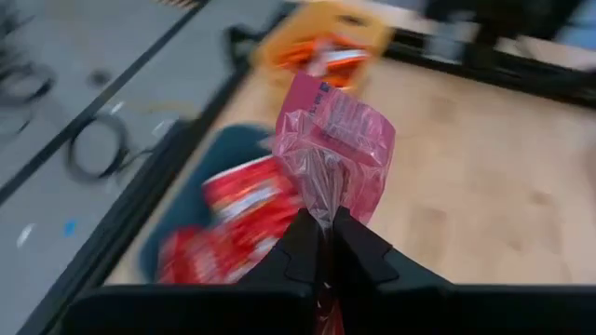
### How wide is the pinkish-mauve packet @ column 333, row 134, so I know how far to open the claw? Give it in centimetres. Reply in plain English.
The pinkish-mauve packet @ column 333, row 134 measures 4.3 cm across.

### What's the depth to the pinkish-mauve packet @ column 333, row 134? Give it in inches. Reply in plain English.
The camera sees the pinkish-mauve packet @ column 333, row 134 at a depth of 4.2 in.

